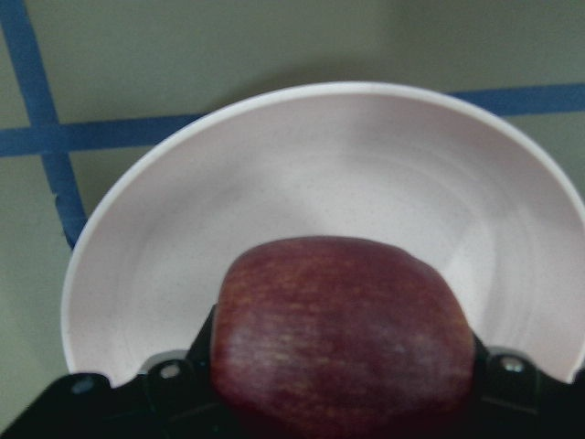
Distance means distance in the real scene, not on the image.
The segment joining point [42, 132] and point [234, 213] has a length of 7.3cm.
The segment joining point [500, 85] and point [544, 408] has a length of 10.8cm.
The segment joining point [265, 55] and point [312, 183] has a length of 4.7cm.
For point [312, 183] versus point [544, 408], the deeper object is point [312, 183].
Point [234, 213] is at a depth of 16.3cm.
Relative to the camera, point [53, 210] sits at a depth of 16.3cm.
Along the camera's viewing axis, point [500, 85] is 15.2cm out.
